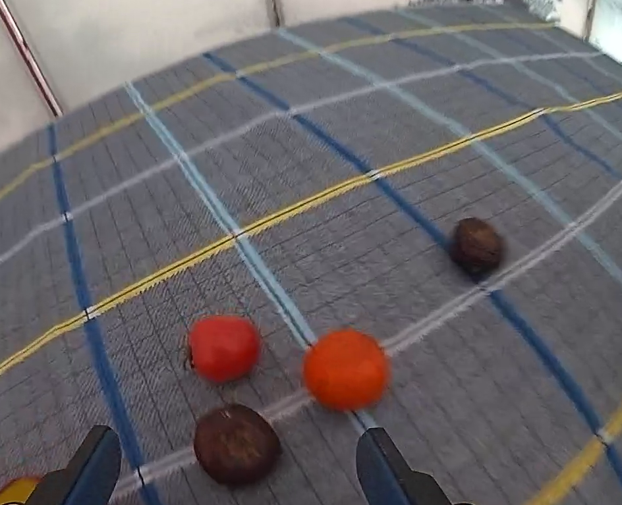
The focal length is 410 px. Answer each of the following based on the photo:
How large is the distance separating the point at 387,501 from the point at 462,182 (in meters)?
0.24

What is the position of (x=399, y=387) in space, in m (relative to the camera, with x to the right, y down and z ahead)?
(0.044, 0.063, 0.185)

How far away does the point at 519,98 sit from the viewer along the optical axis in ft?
1.19

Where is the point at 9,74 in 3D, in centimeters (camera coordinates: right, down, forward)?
(-54.7, -38.4, 57.2)

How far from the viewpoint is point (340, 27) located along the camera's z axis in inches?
19.33

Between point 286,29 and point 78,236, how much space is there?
1.305 ft

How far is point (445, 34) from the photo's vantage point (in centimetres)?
47.7

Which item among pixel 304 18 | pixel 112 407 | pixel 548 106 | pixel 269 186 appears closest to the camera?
pixel 112 407

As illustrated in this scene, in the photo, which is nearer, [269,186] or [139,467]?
[139,467]

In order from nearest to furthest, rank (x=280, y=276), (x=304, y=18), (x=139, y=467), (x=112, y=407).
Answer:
1. (x=139, y=467)
2. (x=112, y=407)
3. (x=280, y=276)
4. (x=304, y=18)

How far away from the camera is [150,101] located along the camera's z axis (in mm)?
388

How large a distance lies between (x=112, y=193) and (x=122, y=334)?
13.5 cm

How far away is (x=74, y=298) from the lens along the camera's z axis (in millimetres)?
227

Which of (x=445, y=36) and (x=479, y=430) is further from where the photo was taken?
(x=445, y=36)

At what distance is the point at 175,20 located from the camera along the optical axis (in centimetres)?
68.4

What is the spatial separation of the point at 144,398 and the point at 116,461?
0.10 m

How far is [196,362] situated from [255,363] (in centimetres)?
3.4

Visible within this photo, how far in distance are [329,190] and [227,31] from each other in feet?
2.21

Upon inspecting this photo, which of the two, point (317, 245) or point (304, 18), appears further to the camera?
point (304, 18)

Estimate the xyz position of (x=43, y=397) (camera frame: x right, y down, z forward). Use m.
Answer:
(-0.151, 0.079, 0.183)

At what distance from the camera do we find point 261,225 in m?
0.26

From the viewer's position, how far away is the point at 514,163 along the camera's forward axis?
0.957 feet

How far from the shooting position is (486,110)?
342 millimetres
